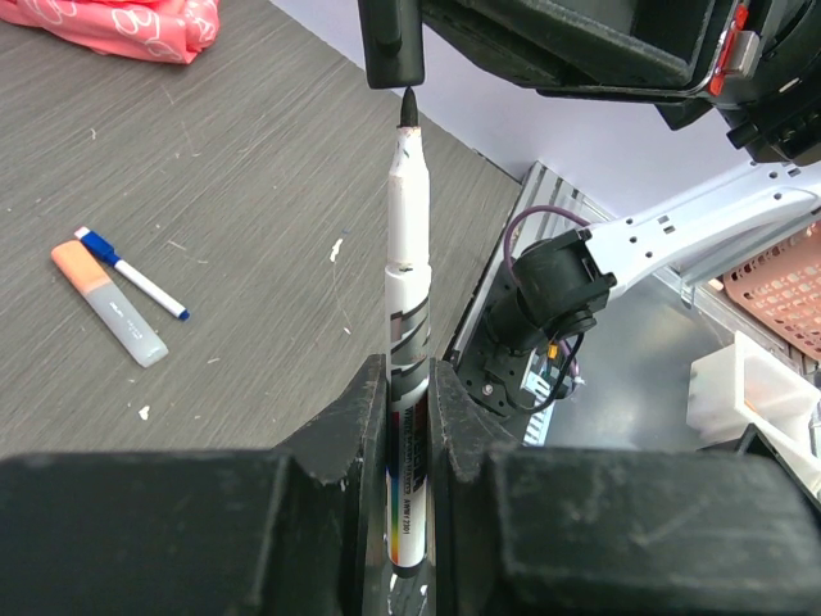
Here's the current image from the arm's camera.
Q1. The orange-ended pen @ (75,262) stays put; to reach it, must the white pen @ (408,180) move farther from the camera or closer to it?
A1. farther

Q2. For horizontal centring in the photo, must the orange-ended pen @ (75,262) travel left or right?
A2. right

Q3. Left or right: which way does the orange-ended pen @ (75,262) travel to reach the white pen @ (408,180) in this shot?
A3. right

